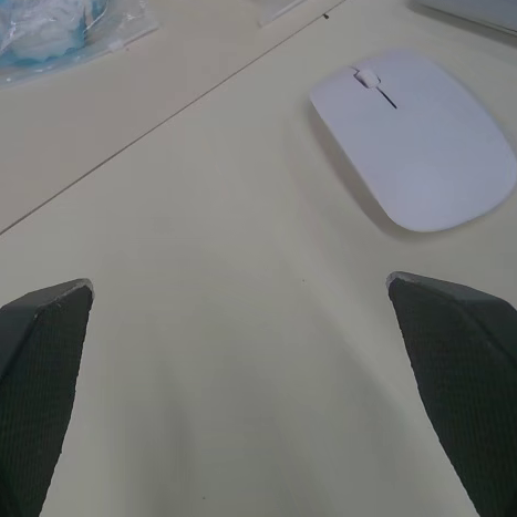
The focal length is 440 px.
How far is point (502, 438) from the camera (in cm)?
6.4
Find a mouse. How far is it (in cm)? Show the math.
Location: (431, 154)
Edges: (361, 176), (477, 98)
Apparent span = sqrt((477 - 361)^2 + (176 - 98)^2) = 140 px
True span: about 6.1 cm
Depth = focal length * true span / apparent span = 440 * 6.1 / 140 = 19.2 cm
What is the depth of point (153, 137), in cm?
29.8
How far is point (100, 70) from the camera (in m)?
0.377
